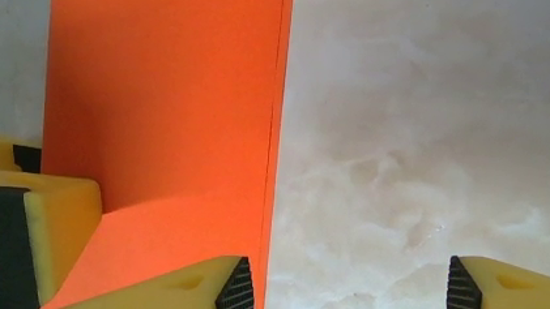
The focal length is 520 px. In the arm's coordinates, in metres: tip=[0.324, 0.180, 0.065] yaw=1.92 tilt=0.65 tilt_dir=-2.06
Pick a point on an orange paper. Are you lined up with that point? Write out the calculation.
Orange paper: at (169, 35)
Spot straight below the gripper: (439, 216)
Error right in the picture ≈ -0.093 m
Error up in the picture ≈ 0.054 m
Picture right, in the arm's axes = (cos(yaw), sin(yaw)) = (cos(1.92), sin(1.92)) = (-0.342, 0.940)
Picture up, in the arm's axes = (-sin(yaw), cos(yaw)) = (-0.940, -0.342)
Move = error right · picture right + error up · picture up = -0.093 · (-0.342, 0.940) + 0.054 · (-0.940, -0.342) = (-0.019, -0.106) m
Target = tip + move = (0.324, 0.180) + (-0.019, -0.106) = (0.305, 0.074) m
Length of the move = √((-0.019)² + (-0.106)²) = 0.108 m
Lined up (within 0.02 m)? 0.108 ≥ 0.02, so no
